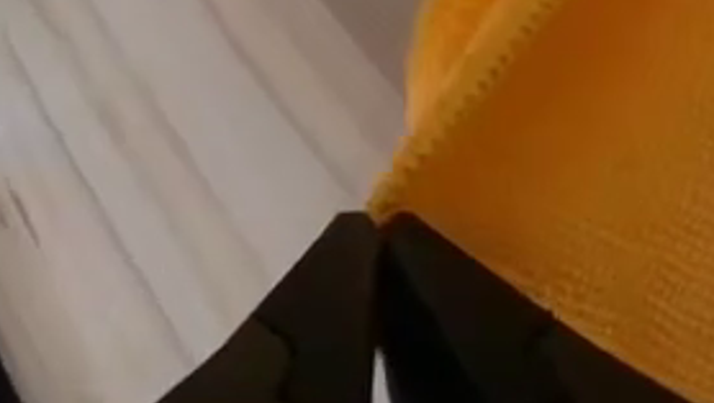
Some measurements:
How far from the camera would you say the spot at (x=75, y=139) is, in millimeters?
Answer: 250 mm.
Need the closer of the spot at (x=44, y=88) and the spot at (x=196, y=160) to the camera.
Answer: The spot at (x=196, y=160).
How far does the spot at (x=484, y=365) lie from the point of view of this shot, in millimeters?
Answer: 69 mm.
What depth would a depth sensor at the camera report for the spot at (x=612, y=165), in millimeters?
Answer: 117 mm.
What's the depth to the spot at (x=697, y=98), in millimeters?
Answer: 111 mm.
